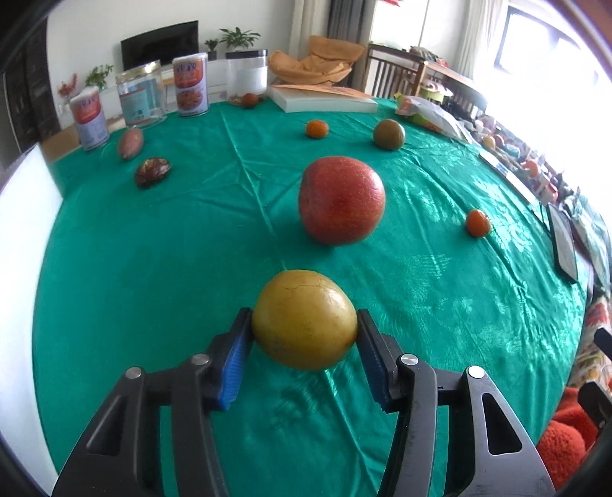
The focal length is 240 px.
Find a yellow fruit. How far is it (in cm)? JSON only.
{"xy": [304, 319], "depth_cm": 9.3}
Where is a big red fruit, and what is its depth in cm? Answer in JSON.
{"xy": [341, 205], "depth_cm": 14.7}
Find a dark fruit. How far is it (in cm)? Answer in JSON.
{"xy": [152, 172], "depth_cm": 20.9}
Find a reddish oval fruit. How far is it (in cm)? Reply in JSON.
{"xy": [130, 143], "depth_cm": 23.5}
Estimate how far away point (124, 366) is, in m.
0.11
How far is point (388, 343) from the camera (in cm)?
8.8
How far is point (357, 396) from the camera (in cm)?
12.0
